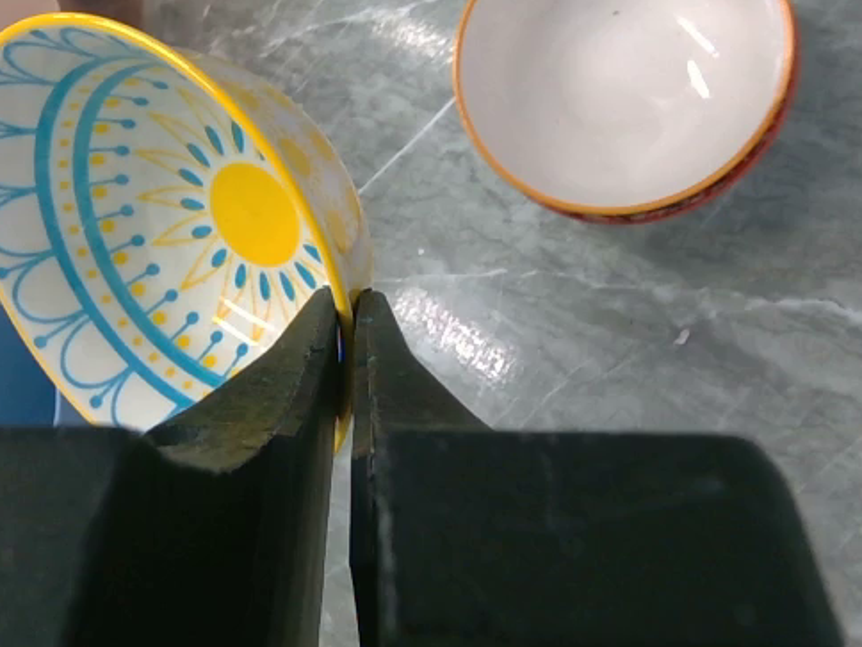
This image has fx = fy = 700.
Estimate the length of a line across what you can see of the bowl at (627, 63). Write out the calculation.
Real size ≈ 11.3 cm
Edge pixels: (455, 59), (795, 59)
Apparent size = 795 − 455 = 340 px
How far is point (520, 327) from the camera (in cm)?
33.2
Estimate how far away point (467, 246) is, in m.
0.349
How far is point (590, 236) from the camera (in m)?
0.318
